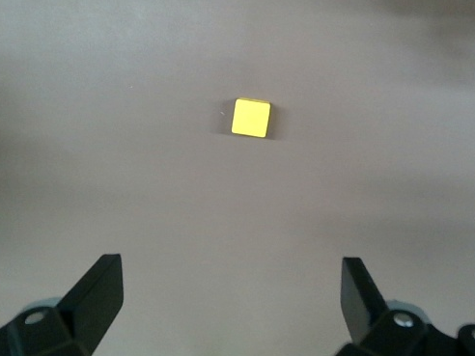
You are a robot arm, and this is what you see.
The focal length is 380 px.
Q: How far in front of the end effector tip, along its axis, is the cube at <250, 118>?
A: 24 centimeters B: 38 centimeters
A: B
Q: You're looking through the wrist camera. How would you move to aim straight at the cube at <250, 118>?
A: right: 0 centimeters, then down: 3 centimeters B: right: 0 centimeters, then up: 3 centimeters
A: B
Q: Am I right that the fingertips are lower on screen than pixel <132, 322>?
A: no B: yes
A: A
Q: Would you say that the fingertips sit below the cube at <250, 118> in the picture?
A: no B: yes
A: B
